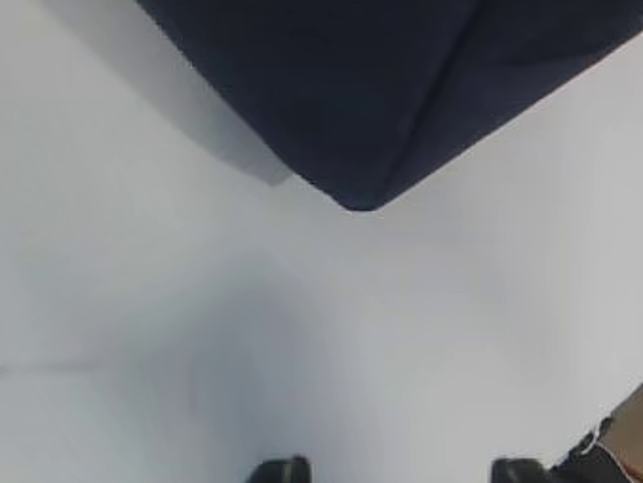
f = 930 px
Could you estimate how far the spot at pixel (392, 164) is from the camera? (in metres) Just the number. 0.248
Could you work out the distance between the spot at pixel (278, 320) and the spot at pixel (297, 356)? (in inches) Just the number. 0.6
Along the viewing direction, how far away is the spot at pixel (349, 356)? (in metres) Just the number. 0.327
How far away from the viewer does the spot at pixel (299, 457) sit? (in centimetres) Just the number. 31.5
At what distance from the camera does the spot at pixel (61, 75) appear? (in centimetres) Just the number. 31.8
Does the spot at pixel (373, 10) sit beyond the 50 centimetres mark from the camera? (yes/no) no
